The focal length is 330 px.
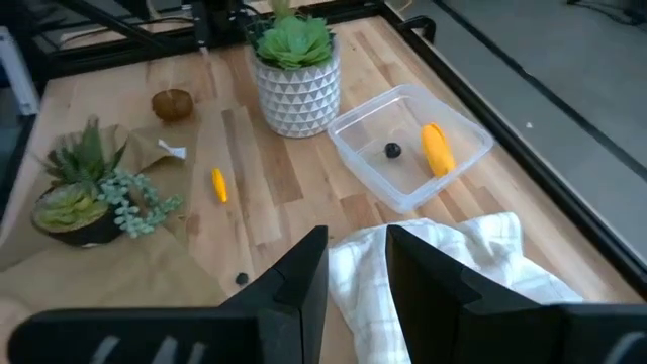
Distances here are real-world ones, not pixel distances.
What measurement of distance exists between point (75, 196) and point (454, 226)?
44.3 cm

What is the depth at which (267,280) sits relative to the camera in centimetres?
6.8

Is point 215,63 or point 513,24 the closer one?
point 215,63

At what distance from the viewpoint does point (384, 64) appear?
65.3 cm

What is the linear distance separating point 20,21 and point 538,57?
102.03 inches

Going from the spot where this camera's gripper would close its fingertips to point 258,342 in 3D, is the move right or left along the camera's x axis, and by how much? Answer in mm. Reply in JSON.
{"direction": "left", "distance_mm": 19}

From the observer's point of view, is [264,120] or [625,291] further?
[264,120]

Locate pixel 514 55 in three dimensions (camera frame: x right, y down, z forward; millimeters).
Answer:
(1251, -865, 2208)

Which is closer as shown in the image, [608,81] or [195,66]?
[195,66]

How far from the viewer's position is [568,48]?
7.376ft

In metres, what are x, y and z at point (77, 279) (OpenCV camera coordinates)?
(-0.296, 0.114, 0.380)

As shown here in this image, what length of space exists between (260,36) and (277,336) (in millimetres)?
452

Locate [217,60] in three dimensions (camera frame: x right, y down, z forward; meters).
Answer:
(-0.229, -0.251, 0.669)

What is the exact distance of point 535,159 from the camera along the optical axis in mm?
477

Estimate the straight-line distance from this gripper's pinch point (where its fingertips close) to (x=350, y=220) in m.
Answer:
0.33

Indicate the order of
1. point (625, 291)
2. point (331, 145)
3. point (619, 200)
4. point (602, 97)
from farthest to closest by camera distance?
point (602, 97) → point (619, 200) → point (331, 145) → point (625, 291)

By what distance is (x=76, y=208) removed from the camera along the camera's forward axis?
35.9cm

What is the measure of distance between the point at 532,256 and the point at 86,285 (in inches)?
21.00

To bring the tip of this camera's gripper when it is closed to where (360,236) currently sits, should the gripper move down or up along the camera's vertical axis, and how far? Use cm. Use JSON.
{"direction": "down", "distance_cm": 4.7}

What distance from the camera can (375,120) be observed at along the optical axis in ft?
1.79

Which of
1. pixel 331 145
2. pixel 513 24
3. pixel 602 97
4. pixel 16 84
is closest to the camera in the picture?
pixel 331 145

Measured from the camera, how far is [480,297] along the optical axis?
0.06m

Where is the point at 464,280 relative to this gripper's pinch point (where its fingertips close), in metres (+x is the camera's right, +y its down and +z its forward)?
(0.017, 0.002, -0.042)

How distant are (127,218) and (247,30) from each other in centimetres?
28.9

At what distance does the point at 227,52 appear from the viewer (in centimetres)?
68.6

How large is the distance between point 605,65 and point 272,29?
258.3cm

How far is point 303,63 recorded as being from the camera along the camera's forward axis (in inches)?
17.18
